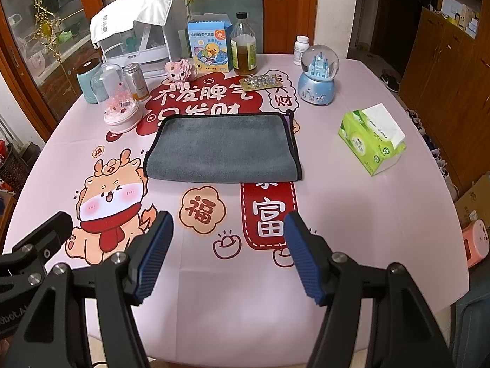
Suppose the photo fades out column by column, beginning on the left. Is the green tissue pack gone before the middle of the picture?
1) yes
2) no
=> 2
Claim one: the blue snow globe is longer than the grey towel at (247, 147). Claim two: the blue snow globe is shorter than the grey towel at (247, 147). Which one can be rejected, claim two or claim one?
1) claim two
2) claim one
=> 2
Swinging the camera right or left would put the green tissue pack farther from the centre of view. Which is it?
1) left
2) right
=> 1
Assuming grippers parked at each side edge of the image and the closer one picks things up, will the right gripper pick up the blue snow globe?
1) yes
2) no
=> 1
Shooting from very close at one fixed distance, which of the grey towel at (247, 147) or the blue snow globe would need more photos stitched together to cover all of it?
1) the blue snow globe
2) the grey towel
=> 2
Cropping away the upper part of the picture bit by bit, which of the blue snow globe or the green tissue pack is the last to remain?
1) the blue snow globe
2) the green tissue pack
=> 2
